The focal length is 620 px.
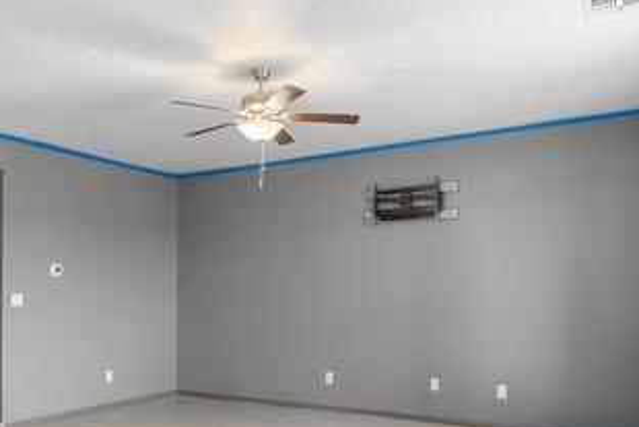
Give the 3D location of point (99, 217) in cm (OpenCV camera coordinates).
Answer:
(-227, 5, 621)

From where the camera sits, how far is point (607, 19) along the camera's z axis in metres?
3.45

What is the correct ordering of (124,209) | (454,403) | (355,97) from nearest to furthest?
(355,97) < (454,403) < (124,209)

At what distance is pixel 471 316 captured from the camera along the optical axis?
557cm

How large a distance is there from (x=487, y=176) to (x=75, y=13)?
12.4 ft

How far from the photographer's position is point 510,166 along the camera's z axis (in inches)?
221

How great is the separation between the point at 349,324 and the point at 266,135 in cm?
274

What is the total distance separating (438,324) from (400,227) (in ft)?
3.22

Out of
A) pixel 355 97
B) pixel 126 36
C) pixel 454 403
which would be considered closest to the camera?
pixel 126 36

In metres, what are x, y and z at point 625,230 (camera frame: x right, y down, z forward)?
(2.40, 0.16, 5.16)

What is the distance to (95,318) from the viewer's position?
6007 mm

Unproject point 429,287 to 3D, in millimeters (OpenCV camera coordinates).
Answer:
(999, 706, 5768)

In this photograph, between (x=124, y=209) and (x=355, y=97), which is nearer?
(x=355, y=97)

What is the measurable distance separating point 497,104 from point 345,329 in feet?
8.31

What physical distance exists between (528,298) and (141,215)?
4.05 meters

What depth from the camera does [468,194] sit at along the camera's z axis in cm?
574

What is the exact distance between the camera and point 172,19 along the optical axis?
10.5ft

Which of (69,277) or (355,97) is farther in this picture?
(69,277)

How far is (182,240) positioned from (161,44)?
3979 millimetres

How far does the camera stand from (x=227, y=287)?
6.83 meters

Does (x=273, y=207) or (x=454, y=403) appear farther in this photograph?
(x=273, y=207)

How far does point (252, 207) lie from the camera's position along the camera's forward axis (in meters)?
6.78

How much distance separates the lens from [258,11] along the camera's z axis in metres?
3.14
